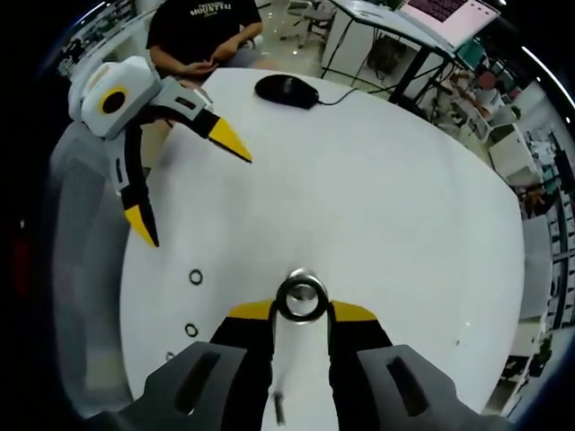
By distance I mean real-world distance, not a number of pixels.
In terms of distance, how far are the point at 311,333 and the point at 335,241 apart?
11.8cm

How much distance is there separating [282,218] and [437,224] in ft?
0.86

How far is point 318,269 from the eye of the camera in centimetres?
21.8

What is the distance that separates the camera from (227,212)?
0.728ft

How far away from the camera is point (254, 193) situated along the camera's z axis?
0.23 metres

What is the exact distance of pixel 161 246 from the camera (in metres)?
0.20

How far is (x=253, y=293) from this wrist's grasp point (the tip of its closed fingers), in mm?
95

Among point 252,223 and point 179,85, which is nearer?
point 179,85

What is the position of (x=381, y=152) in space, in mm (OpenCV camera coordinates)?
(142, -111, 276)

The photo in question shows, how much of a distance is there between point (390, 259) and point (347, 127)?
0.22 meters

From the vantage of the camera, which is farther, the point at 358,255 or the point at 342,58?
the point at 342,58

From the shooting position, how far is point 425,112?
52.53 inches

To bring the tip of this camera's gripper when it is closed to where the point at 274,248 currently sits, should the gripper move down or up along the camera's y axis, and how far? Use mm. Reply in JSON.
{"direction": "up", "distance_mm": 29}

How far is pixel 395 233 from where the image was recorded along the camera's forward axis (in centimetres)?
24.3

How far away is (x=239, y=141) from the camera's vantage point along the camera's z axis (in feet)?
0.52

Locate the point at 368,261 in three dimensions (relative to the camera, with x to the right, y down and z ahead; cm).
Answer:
(9.6, 5.4, 22.8)

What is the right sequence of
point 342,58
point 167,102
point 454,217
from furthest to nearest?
point 342,58 → point 454,217 → point 167,102

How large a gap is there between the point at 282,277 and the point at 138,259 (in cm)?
19.8

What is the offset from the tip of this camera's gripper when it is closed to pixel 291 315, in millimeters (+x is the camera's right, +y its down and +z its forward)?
(-6, 5, -4)

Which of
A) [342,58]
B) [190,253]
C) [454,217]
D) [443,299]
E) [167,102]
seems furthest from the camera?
[342,58]

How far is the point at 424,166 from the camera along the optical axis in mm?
285

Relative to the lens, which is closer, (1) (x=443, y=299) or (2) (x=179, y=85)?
(2) (x=179, y=85)

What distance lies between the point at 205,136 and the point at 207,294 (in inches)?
6.73

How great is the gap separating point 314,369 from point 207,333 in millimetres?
140

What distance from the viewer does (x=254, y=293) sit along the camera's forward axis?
0.20m

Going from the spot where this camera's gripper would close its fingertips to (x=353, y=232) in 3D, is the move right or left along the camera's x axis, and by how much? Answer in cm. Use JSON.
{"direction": "right", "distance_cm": 7.1}

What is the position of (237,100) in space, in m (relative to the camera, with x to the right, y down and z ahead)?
(-0.097, -0.205, 0.269)
